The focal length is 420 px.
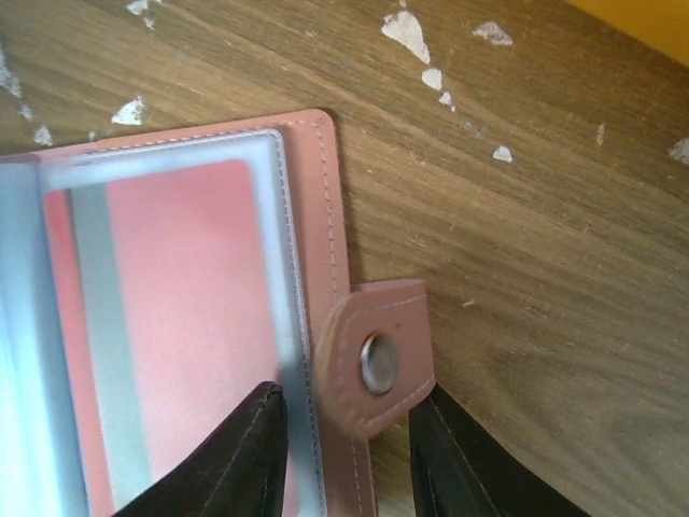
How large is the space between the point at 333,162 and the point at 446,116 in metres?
0.028

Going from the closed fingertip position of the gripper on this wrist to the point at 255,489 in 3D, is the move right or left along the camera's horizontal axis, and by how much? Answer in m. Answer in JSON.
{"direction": "left", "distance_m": 0.017}

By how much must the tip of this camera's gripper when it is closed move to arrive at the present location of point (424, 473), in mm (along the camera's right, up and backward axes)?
(16, -12, 7)

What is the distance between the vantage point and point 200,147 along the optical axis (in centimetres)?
9.9

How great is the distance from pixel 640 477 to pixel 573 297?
4.4cm

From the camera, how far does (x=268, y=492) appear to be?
8.4 cm

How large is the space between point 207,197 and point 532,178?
0.075 metres

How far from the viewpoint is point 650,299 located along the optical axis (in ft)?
0.302

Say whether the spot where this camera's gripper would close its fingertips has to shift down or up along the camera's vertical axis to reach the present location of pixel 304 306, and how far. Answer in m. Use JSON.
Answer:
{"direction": "up", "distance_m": 0.022}

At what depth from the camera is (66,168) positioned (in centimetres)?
10.3

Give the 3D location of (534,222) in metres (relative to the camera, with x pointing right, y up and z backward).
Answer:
(0.042, 0.008, -0.094)

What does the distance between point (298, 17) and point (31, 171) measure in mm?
76

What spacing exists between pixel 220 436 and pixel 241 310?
3.6 cm

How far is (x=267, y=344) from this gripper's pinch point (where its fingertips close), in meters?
0.023

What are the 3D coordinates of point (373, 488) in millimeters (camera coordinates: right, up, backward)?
(7, -56, -102)

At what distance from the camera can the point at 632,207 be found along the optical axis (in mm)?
92

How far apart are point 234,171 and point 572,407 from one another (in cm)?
9.5

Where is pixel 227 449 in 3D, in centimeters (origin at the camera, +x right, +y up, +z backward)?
(-1.8, -2.9, -6.4)

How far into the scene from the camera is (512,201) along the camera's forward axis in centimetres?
9.5

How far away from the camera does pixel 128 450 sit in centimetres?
10.6

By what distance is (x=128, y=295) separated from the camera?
10.3 cm

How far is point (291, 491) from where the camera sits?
0.101m
